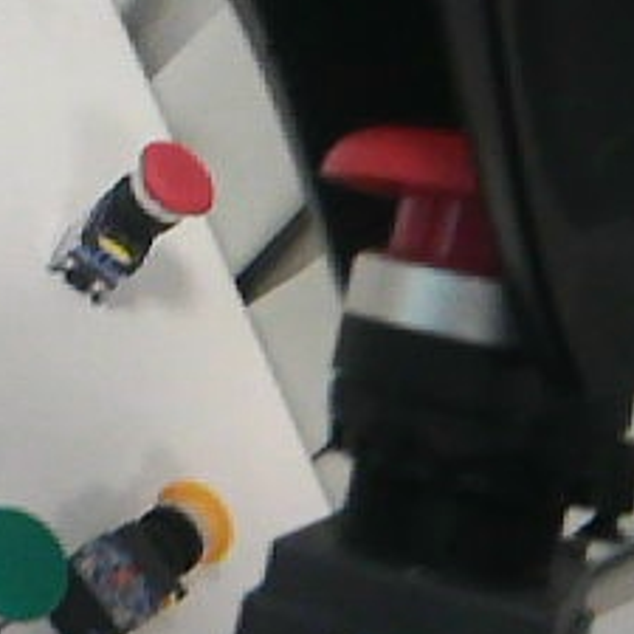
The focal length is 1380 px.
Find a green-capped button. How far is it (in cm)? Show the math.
Location: (9, 556)
Endpoints: (11, 508), (11, 621)
Size in pixels = 621 - 508 = 113 px
Actual size ≈ 3.7 cm
Distance = focal length × actual size / size in pixels = 1380 × 3.7 / 113 = 45.2 cm
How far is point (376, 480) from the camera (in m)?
0.126
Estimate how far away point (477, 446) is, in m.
0.122
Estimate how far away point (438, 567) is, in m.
0.122
